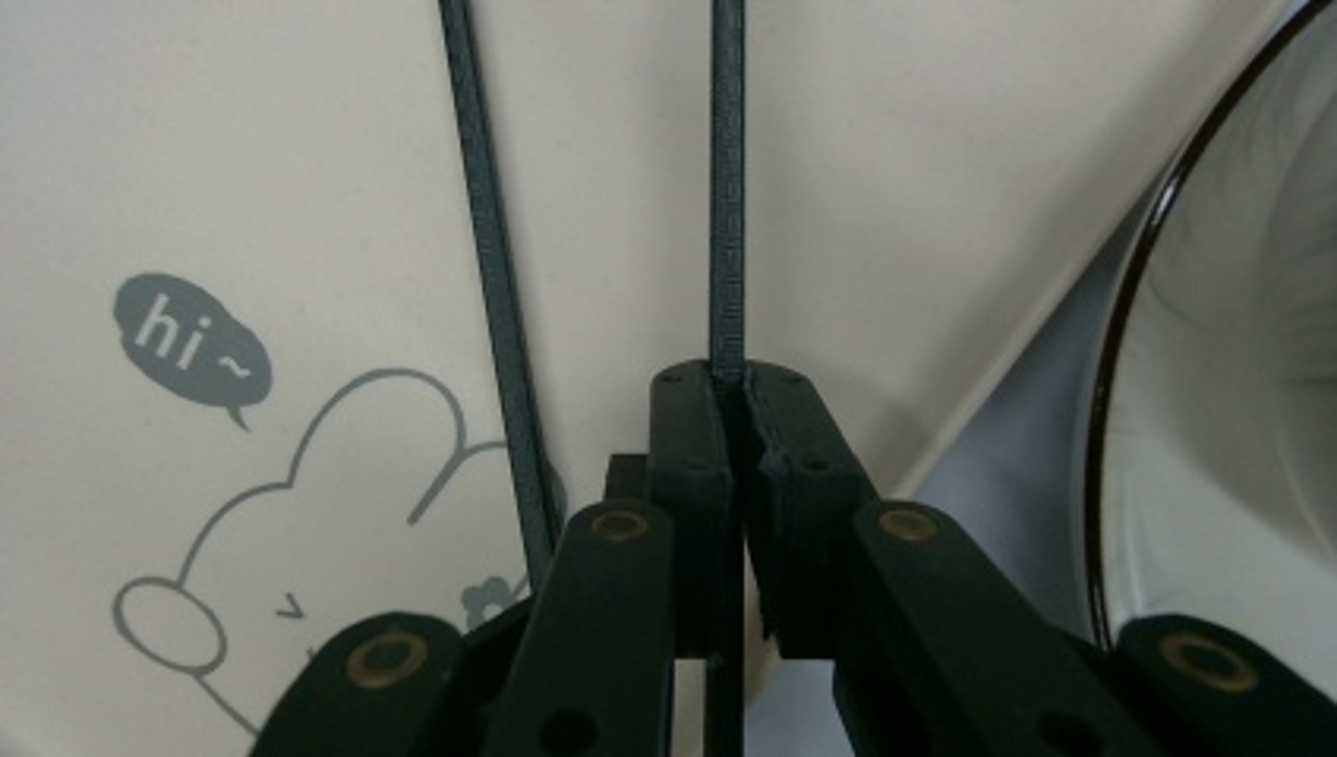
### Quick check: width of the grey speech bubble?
18 millimetres

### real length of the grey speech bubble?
34 millimetres

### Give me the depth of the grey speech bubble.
123 millimetres

